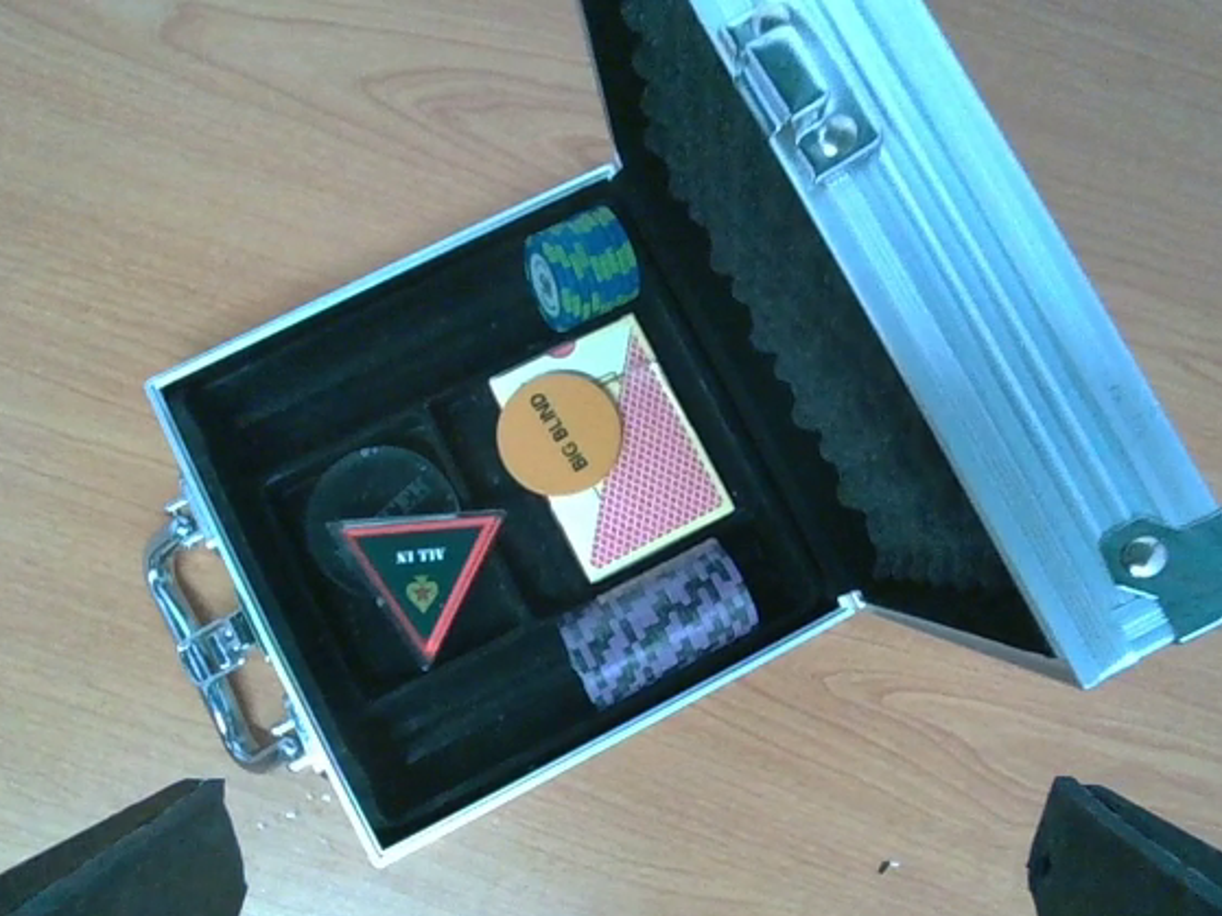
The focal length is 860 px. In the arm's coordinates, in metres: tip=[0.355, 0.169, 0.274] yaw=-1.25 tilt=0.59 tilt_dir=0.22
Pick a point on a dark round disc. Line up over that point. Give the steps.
Dark round disc: at (377, 482)
Going straight down, the gripper lands at: (599, 698)
Gap right in the picture ≈ -0.091 m
Gap up in the picture ≈ 0.084 m
Picture right, in the arm's axes = (cos(yaw), sin(yaw)) = (cos(-1.25), sin(-1.25)) = (0.315, -0.949)
Picture up, in the arm's axes = (-sin(yaw), cos(yaw)) = (0.949, 0.315)
Move = gap right · picture right + gap up · picture up = -0.091 · (0.315, -0.949) + 0.084 · (0.949, 0.315) = (0.051, 0.113) m
New position = tip + move = (0.355, 0.169) + (0.051, 0.113) = (0.406, 0.282) m
Distance to move = √(0.051² + 0.113²) = 0.124 m
Already lined up (within 0.02 m)? 0.124 ≥ 0.02, so no
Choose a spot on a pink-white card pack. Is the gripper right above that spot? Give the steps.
Pink-white card pack: at (663, 490)
Going straight down, the gripper lands at: (599, 698)
Gap right in the picture ≈ 0.025 m
Gap up in the picture ≈ 0.080 m
Picture right, in the arm's axes = (cos(yaw), sin(yaw)) = (cos(-1.25), sin(-1.25)) = (0.315, -0.949)
Picture up, in the arm's axes = (-sin(yaw), cos(yaw)) = (0.949, 0.315)
Move = gap right · picture right + gap up · picture up = 0.025 · (0.315, -0.949) + 0.080 · (0.949, 0.315) = (0.084, 0.001) m
New position = tip + move = (0.355, 0.169) + (0.084, 0.001) = (0.439, 0.170) m
Distance to move = √(0.084² + 0.001²) = 0.084 m
Lined up (within 0.02 m)? 0.084 ≥ 0.02, so no
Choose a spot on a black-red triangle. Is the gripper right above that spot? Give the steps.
Black-red triangle: at (420, 562)
Going straight down, the gripper lands at: (599, 698)
Gap right in the picture ≈ -0.071 m
Gap up in the picture ≈ 0.051 m
Picture right, in the arm's axes = (cos(yaw), sin(yaw)) = (cos(-1.25), sin(-1.25)) = (0.315, -0.949)
Picture up, in the arm's axes = (-sin(yaw), cos(yaw)) = (0.949, 0.315)
Move = gap right · picture right + gap up · picture up = -0.071 · (0.315, -0.949) + 0.051 · (0.949, 0.315) = (0.026, 0.083) m
New position = tip + move = (0.355, 0.169) + (0.026, 0.083) = (0.381, 0.252) m
Distance to move = √(0.026² + 0.083²) = 0.087 m
Lined up (within 0.02 m)? 0.087 ≥ 0.02, so no
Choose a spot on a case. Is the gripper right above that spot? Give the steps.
Case: at (949, 458)
Going straight down, the gripper lands at: (599, 698)
Gap right in the picture ≈ 0.050 m
Gap up in the picture ≈ 0.050 m
Picture right, in the arm's axes = (cos(yaw), sin(yaw)) = (cos(-1.25), sin(-1.25)) = (0.315, -0.949)
Picture up, in the arm's axes = (-sin(yaw), cos(yaw)) = (0.949, 0.315)
Move = gap right · picture right + gap up · picture up = 0.050 · (0.315, -0.949) + 0.050 · (0.949, 0.315) = (0.063, -0.032) m
New position = tip + move = (0.355, 0.169) + (0.063, -0.032) = (0.418, 0.137) m
Distance to move = √(0.063² + (-0.032)²) = 0.071 m
Lined up (within 0.02 m)? 0.071 ≥ 0.02, so no
